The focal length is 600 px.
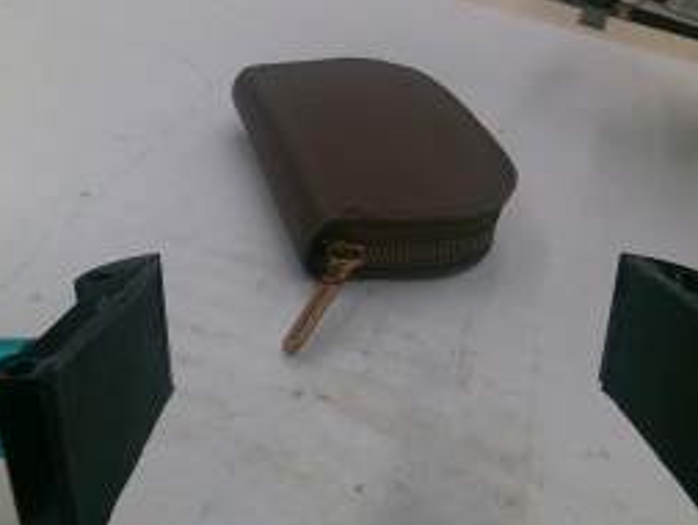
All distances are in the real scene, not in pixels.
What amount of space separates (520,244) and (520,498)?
0.106m

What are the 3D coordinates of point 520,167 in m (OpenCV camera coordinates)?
(0.076, -0.043, 0.272)

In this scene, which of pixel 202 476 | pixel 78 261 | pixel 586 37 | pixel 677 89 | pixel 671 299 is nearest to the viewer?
pixel 671 299

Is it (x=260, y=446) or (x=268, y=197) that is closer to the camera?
(x=260, y=446)

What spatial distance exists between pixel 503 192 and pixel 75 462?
161 millimetres

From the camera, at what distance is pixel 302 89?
0.741 ft

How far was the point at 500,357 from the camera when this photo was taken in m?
0.186

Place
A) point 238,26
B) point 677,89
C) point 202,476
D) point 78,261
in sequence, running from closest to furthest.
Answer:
1. point 202,476
2. point 78,261
3. point 238,26
4. point 677,89

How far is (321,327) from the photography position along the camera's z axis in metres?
0.182

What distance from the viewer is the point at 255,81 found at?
22.9 centimetres

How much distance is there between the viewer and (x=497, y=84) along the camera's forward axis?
33.3cm

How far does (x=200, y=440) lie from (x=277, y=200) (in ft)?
0.294

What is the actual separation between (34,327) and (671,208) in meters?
0.256

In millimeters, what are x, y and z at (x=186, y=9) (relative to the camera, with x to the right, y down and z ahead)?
(-92, -141, 338)

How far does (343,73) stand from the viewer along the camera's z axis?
24.1 cm

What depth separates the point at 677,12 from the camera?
2.435 m

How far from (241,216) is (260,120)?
0.036 meters

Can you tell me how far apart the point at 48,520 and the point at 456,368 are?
129mm

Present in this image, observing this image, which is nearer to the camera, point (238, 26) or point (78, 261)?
point (78, 261)

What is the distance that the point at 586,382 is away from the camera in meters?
0.184

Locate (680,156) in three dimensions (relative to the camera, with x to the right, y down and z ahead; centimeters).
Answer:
(16.6, -5.3, 30.7)

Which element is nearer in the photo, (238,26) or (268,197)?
(268,197)

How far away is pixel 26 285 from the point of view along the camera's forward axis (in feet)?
0.571
